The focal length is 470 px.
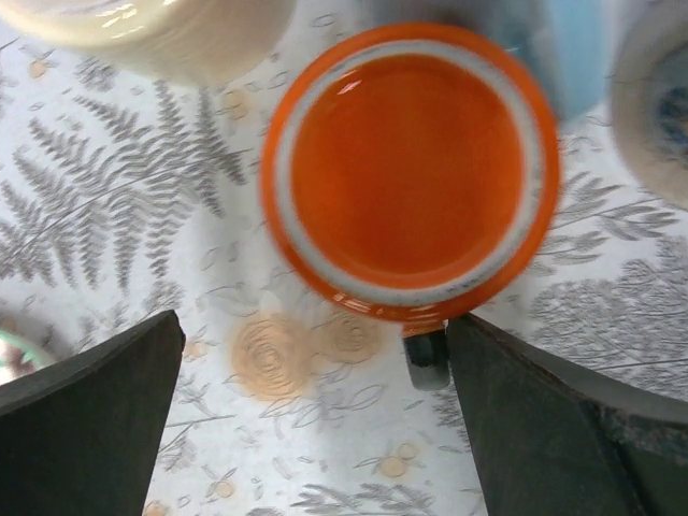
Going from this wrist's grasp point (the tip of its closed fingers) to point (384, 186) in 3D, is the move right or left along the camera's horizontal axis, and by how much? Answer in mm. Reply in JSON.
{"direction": "right", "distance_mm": 21}

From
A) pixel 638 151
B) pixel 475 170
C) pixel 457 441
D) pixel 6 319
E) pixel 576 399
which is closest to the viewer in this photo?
pixel 576 399

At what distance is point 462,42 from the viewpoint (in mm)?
121

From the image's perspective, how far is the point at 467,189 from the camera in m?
0.12

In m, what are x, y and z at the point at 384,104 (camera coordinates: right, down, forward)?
(0.011, -0.041, 0.126)

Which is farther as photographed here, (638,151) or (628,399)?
(638,151)

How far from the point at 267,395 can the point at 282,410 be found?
0.41 inches

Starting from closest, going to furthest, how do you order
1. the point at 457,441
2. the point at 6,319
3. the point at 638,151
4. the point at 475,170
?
the point at 475,170 → the point at 638,151 → the point at 457,441 → the point at 6,319

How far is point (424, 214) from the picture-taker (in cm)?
12.6

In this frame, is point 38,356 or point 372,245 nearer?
point 372,245

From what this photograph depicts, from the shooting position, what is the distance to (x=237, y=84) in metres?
0.21

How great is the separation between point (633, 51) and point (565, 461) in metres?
0.18

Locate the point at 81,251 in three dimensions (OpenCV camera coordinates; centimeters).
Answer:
(-13.7, -0.4, 23.3)

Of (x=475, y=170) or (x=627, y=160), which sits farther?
(x=627, y=160)

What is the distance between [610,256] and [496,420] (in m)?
0.12

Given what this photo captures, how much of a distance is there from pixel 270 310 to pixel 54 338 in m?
0.12

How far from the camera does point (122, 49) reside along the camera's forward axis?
0.14 meters

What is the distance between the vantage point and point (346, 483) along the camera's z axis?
0.23 meters

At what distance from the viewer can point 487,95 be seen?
4.80 inches

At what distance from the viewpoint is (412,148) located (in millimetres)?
126

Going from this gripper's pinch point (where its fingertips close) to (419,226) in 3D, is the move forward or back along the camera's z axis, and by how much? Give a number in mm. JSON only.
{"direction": "back", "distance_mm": 22}

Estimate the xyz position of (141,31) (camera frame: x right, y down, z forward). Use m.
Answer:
(-0.060, -0.067, 0.135)

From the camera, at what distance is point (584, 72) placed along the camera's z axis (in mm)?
144

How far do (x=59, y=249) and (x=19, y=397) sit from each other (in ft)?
0.61

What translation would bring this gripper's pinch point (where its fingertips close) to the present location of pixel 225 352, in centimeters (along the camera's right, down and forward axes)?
(-4.9, 2.7, 7.9)

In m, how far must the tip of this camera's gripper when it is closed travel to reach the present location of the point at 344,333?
0.07

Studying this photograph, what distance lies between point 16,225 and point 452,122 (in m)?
0.23
